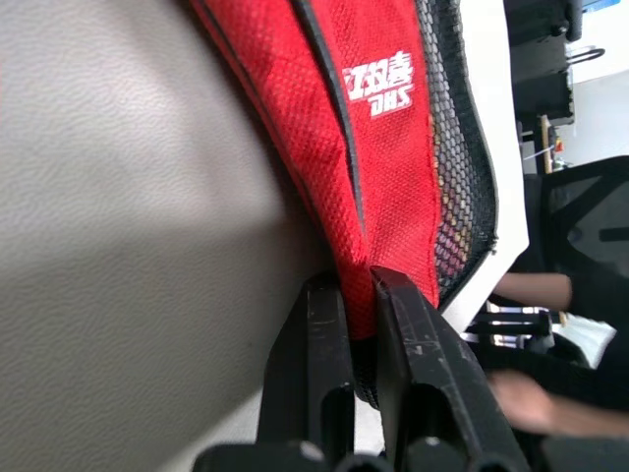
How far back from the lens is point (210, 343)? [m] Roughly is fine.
0.08 meters.

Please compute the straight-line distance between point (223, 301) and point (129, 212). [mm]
27 millimeters.

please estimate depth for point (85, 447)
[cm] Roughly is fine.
6 centimeters.

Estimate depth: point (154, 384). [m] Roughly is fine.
0.07 meters.

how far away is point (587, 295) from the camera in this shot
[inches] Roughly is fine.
34 inches.

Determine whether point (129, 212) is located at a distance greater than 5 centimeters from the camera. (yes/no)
Yes.

